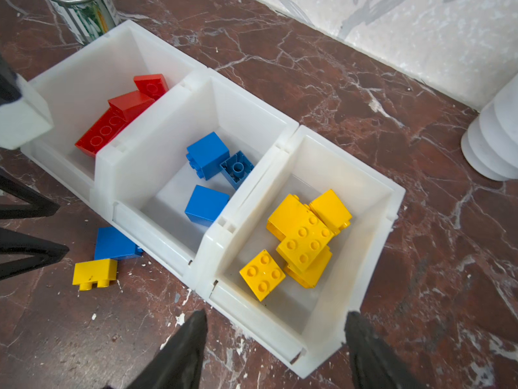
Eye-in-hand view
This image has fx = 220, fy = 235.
Suppose a pointer is wrongly resting on the blue brick at x=114, y=246 instead of the blue lego at x=208, y=151. To fix it, should it slide right or left in the picture?
Options: right | left
right

A tray lid slides in from the camera's right side. Which is hidden first: the blue lego at x=208, y=151 or the blue brick at x=114, y=246?
Options: the blue brick | the blue lego
the blue lego

In a per-half count of items, which half's total, left or right, does the red lego at x=150, y=84 add to?
Options: right | left
left

To push the red lego at x=150, y=84 toward the gripper, which side of it should your hand go on, right or left, as seen from the camera?
Options: right | left
left

Cropping in from just one edge, from which edge, top or bottom, would the blue lego at x=208, y=151 survive longer than the red lego at x=150, y=84?
Options: top | bottom
top

